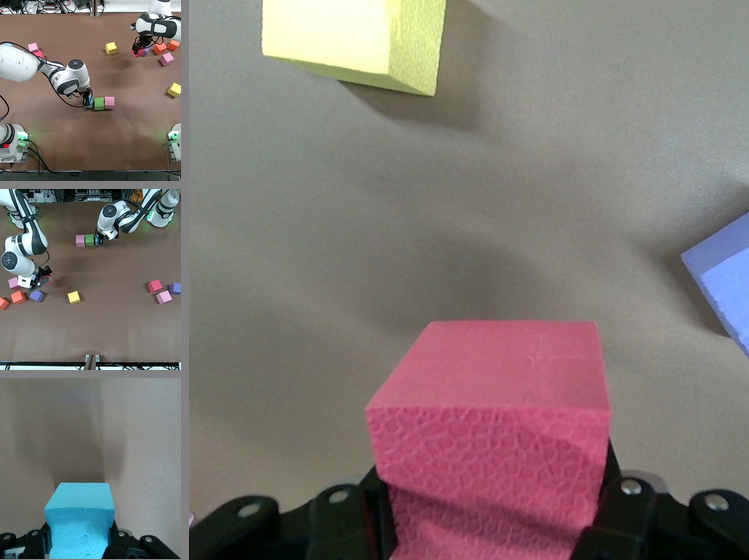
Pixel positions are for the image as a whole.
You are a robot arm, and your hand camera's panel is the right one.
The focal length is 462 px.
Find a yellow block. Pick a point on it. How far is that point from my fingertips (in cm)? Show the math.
Where the fingertips would meet: pixel (503, 444), depth: about 16.4 cm
Yellow block: pixel (357, 36), depth: about 20.3 cm
Ahead = object depth - fingertip depth = 20.3 - 16.4 = 3.9 cm
Right of the fingertips: about -6.8 cm
Down from the fingertips: about -16.7 cm
Straight-line distance = sqrt(ahead^2 + right^2 + down^2) = sqrt(3.9^2 + (-6.8)^2 + (-16.7)^2) = 18.4 cm
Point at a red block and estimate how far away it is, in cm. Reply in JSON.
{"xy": [496, 447], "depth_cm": 12.2}
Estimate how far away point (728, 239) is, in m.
0.223
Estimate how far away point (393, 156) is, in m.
0.273
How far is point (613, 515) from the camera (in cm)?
10.2
